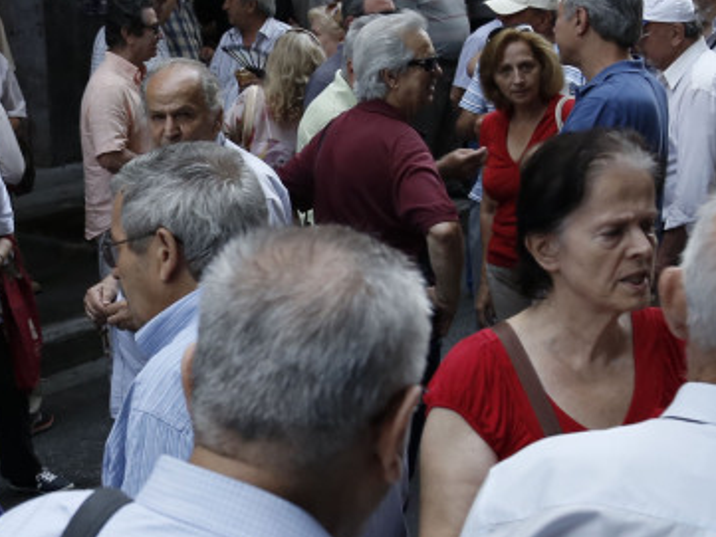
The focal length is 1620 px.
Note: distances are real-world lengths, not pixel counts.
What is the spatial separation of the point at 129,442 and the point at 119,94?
4517 mm

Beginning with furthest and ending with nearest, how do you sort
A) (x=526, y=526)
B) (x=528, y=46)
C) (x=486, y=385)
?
1. (x=528, y=46)
2. (x=486, y=385)
3. (x=526, y=526)

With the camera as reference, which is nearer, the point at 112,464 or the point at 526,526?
the point at 526,526

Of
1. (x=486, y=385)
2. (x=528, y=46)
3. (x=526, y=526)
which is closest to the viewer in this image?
(x=526, y=526)

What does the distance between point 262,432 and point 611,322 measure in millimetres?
1672

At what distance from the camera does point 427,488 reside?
3.07m

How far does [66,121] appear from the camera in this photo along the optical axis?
14191mm

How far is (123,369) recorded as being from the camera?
4.89 m

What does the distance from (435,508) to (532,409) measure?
0.27 m

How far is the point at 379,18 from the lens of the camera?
19.6 ft

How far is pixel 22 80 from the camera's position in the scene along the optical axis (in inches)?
538

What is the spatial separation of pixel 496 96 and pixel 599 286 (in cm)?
317

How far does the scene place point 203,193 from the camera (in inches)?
129

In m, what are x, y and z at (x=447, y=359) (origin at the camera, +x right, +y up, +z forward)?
(0.17, -0.18, 3.19)

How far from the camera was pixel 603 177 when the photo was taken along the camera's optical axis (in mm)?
3381

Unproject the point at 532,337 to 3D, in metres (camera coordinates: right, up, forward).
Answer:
(0.34, -0.14, 3.25)

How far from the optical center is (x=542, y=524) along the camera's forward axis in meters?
2.15

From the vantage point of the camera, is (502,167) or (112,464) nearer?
(112,464)

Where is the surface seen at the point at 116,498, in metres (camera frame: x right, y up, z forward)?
(-0.28, -0.27, 1.86)

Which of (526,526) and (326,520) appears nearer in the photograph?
(326,520)

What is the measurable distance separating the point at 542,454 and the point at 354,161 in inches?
136

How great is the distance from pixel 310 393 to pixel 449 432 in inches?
53.3

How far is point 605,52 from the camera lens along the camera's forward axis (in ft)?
20.2
